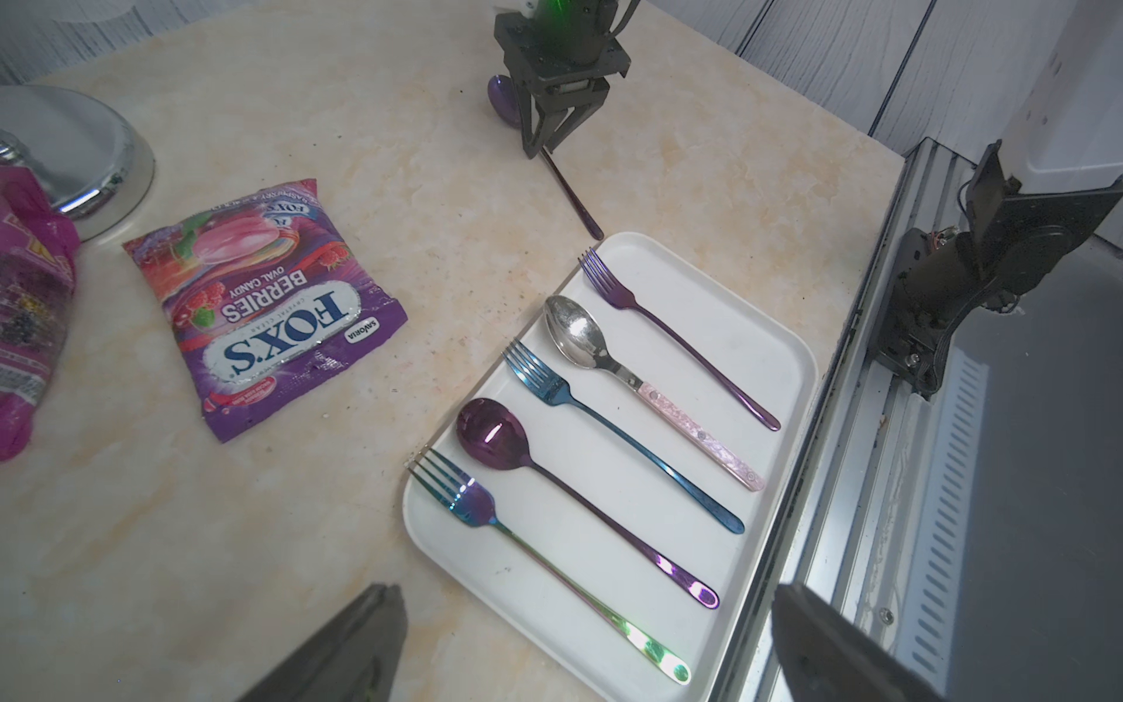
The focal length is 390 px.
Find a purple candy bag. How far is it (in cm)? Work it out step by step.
Position in the image: (278, 310)
Edges: (228, 203), (314, 386)
Size in the image = √((314 - 228)² + (386 - 203)²) = 202 px
True size ≈ 13.9 cm
Depth = focal length · true size / size in the image = 390 · 13.9 / 202 = 26.8 cm
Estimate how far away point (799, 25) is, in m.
0.592
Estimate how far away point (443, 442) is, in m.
0.260
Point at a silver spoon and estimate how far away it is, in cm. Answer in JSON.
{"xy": [575, 332], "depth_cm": 30.0}
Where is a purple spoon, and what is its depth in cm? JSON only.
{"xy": [489, 430], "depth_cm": 24.8}
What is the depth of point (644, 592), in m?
0.250
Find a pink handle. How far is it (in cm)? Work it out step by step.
Position in the image: (703, 440)
Edges: (640, 387), (762, 488)
Size in the image = √((762 - 640)² + (488 - 387)²) = 158 px
True size ≈ 11.4 cm
Depth = focal length · true size / size in the image = 390 · 11.4 / 158 = 28.1 cm
